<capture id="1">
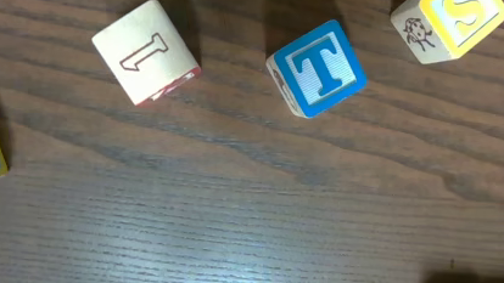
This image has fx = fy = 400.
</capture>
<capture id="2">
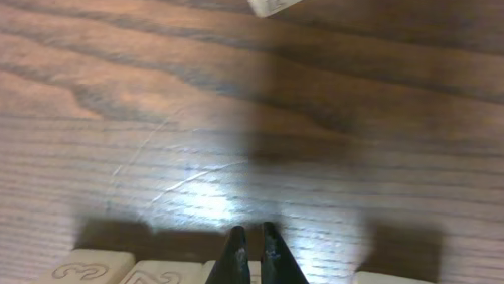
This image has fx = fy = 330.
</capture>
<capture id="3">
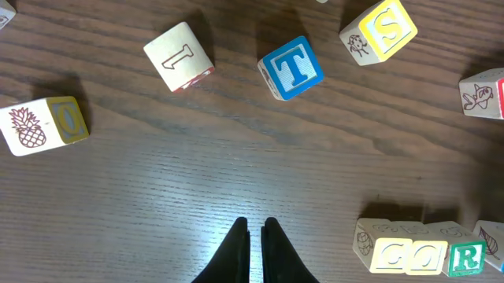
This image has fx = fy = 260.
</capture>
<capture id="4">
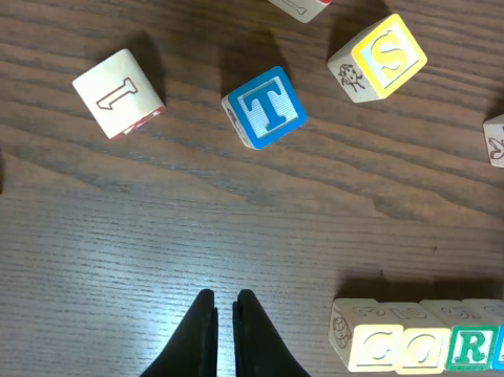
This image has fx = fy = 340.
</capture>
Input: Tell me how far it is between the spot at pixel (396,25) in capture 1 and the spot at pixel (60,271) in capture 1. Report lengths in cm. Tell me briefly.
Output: 20.4 centimetres or so.
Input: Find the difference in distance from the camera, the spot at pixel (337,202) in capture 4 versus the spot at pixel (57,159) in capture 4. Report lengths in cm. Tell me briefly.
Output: 3.4 centimetres more distance.
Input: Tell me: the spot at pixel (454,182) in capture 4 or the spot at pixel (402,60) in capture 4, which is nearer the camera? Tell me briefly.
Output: The spot at pixel (402,60) in capture 4 is closer.
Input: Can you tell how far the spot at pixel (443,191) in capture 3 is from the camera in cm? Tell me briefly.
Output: It's 22.0 centimetres away.
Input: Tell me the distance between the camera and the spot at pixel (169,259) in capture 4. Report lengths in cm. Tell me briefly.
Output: About 19.8 centimetres from the camera.
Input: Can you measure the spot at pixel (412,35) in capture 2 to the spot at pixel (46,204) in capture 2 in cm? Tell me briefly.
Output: roughly 15.8 centimetres
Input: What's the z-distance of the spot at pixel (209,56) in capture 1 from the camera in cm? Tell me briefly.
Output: Looks like 18.8 centimetres.
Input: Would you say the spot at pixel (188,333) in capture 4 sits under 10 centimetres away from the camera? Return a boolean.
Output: true
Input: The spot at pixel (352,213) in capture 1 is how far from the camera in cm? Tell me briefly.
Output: Close to 20.1 centimetres.
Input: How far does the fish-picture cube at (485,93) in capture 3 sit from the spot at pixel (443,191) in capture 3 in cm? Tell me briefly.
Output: roughly 8.7 centimetres
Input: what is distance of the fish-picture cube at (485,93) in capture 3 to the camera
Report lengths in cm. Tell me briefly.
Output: Its depth is about 18.3 centimetres.
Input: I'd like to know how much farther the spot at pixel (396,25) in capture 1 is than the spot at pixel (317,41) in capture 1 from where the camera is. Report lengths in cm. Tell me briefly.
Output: Roughly 2.9 centimetres.
